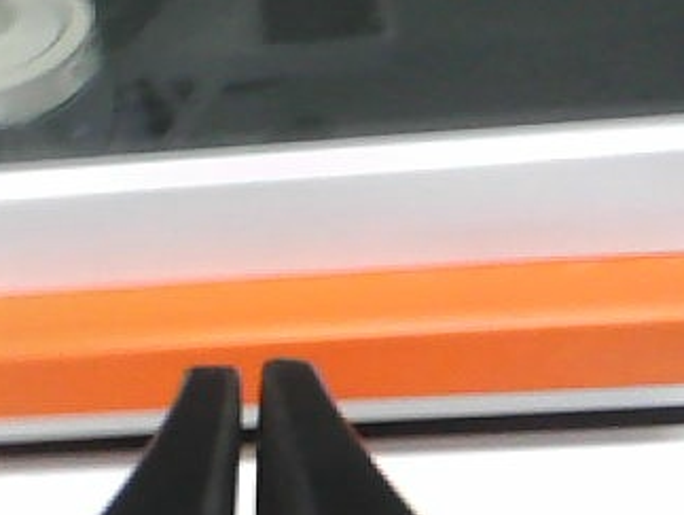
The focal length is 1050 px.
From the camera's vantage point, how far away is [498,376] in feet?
0.924

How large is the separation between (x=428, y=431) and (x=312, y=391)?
0.743 feet

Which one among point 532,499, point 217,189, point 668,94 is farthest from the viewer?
point 668,94

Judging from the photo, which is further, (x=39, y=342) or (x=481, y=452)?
(x=481, y=452)

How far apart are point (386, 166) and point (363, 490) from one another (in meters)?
0.177

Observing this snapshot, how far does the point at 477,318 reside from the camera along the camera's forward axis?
272 millimetres

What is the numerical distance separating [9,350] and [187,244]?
0.179 ft

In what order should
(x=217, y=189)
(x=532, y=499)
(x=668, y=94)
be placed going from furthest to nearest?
(x=668, y=94), (x=532, y=499), (x=217, y=189)

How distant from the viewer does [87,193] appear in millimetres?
260

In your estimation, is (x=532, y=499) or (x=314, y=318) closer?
(x=314, y=318)

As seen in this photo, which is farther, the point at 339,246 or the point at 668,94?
the point at 668,94

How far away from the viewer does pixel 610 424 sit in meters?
0.331

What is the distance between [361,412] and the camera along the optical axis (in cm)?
30.8

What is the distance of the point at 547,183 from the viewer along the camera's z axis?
0.268 metres

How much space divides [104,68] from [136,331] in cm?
14.4

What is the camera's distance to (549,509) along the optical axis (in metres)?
0.313

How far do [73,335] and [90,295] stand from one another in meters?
0.014

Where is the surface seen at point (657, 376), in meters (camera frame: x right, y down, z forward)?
(0.080, 0.030, 0.280)

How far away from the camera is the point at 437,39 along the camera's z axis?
455 mm

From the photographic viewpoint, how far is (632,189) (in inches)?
10.61

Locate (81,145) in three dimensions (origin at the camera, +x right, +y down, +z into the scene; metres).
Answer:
(-0.094, -0.040, 0.370)

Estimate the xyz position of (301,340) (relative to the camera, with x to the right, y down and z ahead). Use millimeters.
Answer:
(-10, 21, 271)

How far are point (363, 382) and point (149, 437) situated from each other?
0.269 ft
